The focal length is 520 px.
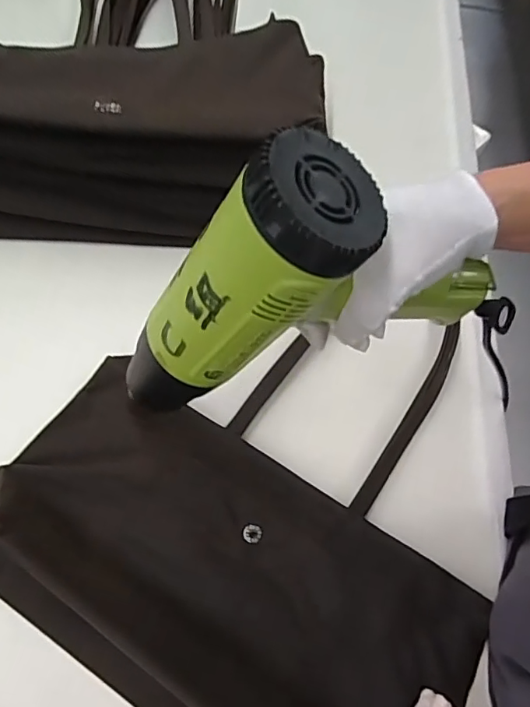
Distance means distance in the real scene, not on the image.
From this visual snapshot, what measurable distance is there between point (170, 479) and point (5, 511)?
0.133 meters

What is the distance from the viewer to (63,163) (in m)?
0.519

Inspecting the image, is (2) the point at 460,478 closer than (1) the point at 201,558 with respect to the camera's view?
No

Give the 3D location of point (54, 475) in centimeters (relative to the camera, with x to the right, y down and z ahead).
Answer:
(-18.3, 10.6, 42.6)

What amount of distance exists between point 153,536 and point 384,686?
218 mm

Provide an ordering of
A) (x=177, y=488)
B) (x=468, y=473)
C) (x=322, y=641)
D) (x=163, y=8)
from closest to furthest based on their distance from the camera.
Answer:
1. (x=322, y=641)
2. (x=177, y=488)
3. (x=468, y=473)
4. (x=163, y=8)

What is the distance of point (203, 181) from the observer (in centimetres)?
53.5

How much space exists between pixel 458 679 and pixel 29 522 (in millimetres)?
356

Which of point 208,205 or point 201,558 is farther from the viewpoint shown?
point 208,205

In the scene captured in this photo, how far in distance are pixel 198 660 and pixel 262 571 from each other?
0.291 feet

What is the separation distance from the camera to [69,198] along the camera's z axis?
0.544 metres

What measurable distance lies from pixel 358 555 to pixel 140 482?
7.73 inches

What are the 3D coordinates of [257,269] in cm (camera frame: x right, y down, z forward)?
(-0.5, -3.7, 24.7)

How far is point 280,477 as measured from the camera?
451 millimetres

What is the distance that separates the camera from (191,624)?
1.236 feet

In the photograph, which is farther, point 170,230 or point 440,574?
point 170,230

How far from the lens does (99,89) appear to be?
1.853ft

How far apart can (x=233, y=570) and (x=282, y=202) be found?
31.1 cm

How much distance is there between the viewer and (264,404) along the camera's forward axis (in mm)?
481

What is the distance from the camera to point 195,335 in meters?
0.298

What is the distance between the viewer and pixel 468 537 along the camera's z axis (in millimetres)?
498

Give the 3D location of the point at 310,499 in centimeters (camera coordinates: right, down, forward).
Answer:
(3.9, 13.0, 44.2)

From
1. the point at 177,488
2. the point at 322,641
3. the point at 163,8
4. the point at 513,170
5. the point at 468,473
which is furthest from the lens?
the point at 163,8
